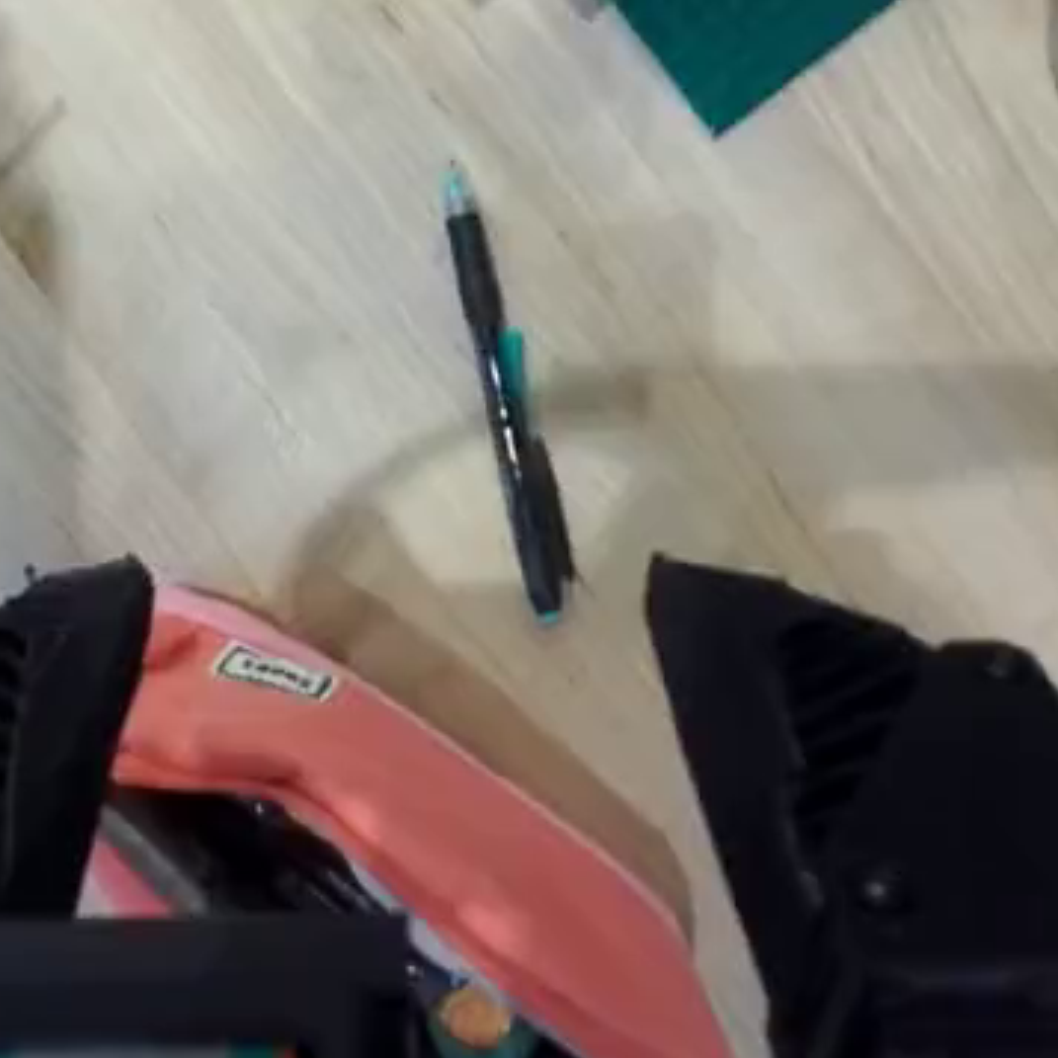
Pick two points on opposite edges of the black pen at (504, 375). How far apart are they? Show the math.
Real span ≈ 14.6 cm
Edge pixels: (457, 163), (558, 614)
Span in pixels = √((558 − 457)² + (614 − 163)²) = 462 px
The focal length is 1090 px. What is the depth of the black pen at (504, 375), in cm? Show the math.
Distance from the camera = focal length × real span ÷ span in pixels = 1090 × 14.6 ÷ 462 = 34.4 cm
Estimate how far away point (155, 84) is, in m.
0.356
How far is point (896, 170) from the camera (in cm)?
32.3
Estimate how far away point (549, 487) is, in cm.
34.1
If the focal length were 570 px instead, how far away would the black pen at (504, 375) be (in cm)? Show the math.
Distance from the camera = focal length × real span ÷ span in pixels = 570 × 14.6 ÷ 462 = 18.0 cm
